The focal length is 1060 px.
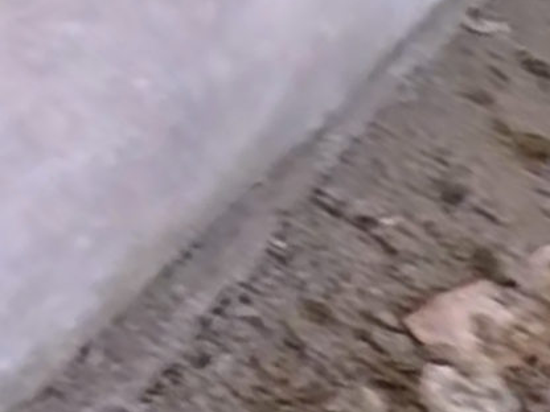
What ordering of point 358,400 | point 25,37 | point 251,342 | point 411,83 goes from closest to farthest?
point 25,37
point 358,400
point 251,342
point 411,83

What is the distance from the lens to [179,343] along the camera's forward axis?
80.4 cm

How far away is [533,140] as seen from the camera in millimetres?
1001

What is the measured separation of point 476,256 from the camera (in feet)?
2.896

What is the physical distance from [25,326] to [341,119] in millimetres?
422

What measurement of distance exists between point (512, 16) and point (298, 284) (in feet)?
1.669

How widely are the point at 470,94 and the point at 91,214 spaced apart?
494 millimetres

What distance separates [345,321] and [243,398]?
0.362 feet

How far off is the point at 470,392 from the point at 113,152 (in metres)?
0.294

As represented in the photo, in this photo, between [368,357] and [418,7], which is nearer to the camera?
[368,357]

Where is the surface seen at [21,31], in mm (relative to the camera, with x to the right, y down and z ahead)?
(-146, -101, 614)

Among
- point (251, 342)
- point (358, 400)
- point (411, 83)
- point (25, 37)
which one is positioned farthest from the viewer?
point (411, 83)

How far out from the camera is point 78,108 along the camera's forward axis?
0.681 m

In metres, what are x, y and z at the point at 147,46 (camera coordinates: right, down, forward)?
(-0.087, -0.109, 0.727)

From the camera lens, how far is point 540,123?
1.021 meters

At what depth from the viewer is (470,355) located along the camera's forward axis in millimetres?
783

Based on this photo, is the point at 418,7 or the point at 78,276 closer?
the point at 78,276

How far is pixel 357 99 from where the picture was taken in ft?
3.427

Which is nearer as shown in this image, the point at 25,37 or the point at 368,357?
the point at 25,37

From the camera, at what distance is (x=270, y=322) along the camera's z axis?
2.725 feet

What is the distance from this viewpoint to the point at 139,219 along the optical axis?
2.539ft

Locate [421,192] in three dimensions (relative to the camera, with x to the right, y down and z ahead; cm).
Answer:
(13.3, -1.3, 96.1)

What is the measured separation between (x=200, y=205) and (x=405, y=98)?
0.314 metres
